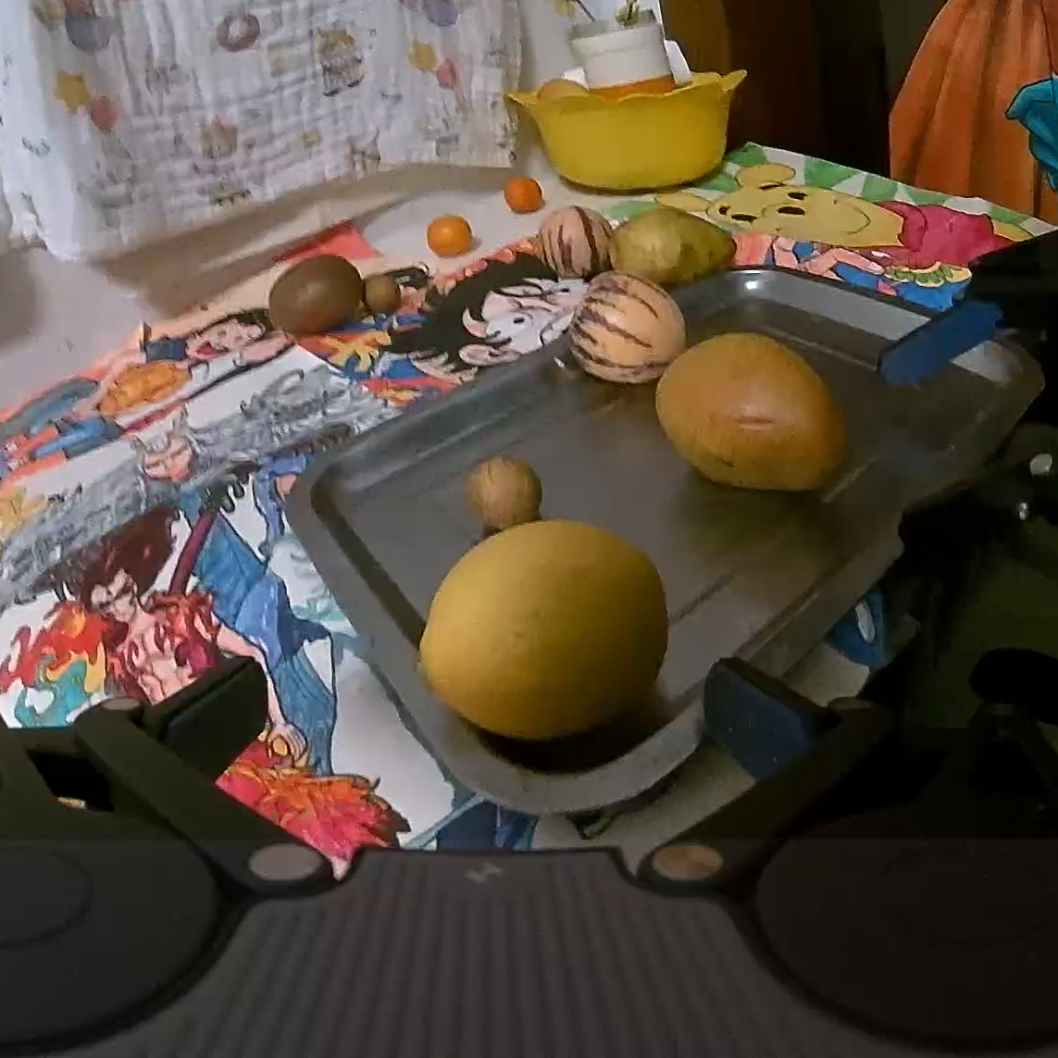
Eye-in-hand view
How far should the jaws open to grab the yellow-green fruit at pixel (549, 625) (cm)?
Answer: 6.0
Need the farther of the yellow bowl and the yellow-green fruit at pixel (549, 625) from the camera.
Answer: yellow bowl
